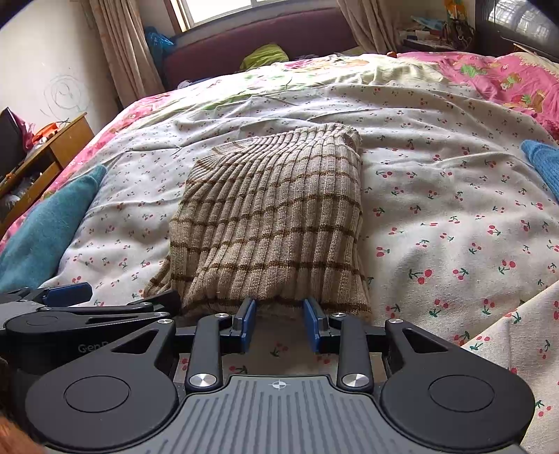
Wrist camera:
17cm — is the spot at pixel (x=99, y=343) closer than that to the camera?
yes

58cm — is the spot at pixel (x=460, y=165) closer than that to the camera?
yes

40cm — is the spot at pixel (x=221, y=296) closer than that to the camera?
yes

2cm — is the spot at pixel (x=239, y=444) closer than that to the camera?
no

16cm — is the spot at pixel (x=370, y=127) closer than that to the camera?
no

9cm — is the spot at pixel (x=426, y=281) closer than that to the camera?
no

